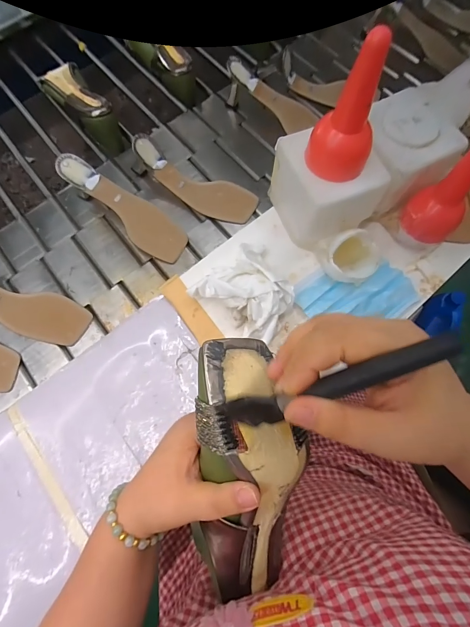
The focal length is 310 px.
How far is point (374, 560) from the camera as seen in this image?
21.0 centimetres

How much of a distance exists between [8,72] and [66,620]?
0.999m

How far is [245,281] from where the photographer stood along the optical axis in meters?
0.401

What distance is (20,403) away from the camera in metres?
0.417

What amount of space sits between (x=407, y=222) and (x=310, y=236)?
0.426 feet

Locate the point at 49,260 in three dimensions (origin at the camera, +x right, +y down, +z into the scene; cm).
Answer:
(-31.5, -9.1, 52.8)

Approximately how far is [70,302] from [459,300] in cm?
98.5

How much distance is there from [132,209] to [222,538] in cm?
47.0

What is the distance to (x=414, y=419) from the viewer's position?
0.163m

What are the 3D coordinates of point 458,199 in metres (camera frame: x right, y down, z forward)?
(0.270, -0.137, 0.376)

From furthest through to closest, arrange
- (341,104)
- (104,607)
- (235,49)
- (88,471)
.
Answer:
(235,49) > (88,471) > (341,104) > (104,607)

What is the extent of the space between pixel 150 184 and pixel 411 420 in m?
0.576

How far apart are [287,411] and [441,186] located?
36.8 cm

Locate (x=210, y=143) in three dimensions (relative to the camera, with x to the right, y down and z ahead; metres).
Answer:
(-0.050, -0.339, 0.621)

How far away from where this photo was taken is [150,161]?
522 millimetres

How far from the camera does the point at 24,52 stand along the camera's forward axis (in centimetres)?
68.8

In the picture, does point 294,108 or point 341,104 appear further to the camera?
point 294,108

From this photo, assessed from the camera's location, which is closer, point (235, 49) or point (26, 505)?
point (26, 505)

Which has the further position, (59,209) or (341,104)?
(59,209)

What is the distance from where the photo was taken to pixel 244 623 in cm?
19.1

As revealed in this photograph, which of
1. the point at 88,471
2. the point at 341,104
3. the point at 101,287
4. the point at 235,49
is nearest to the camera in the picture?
the point at 341,104

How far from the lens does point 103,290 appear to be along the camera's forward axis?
1.673 feet

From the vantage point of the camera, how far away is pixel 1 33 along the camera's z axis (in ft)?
2.217
